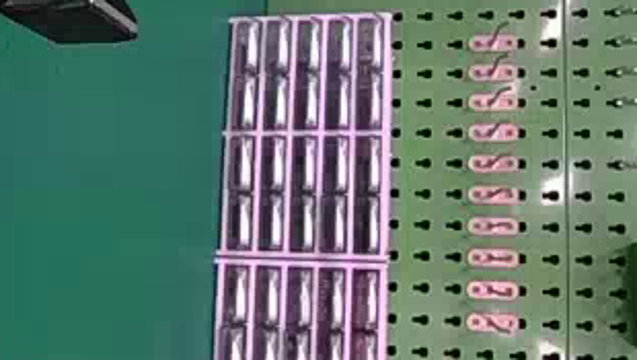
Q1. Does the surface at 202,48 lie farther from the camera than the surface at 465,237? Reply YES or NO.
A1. NO

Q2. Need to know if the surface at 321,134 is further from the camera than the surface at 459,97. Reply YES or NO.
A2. NO

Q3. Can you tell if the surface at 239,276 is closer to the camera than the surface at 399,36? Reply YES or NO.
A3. YES

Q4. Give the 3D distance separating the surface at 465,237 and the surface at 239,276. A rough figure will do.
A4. 351mm

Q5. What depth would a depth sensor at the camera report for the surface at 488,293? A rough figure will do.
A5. 660mm

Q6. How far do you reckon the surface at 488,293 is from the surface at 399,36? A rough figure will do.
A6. 443mm

